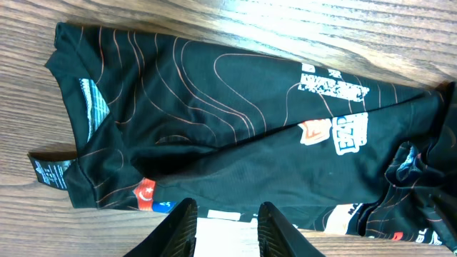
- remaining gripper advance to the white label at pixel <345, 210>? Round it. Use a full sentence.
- The remaining forward travel before the fingers are even with the white label at pixel <345, 210> is 11cm.
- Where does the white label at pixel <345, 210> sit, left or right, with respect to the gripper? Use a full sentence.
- From the hand's current position, the white label at pixel <345, 210> is to the right.
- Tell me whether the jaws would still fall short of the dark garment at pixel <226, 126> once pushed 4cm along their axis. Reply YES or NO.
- YES.
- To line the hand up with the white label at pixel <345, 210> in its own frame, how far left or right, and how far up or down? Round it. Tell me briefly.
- It's 12cm to the right and 11cm down.
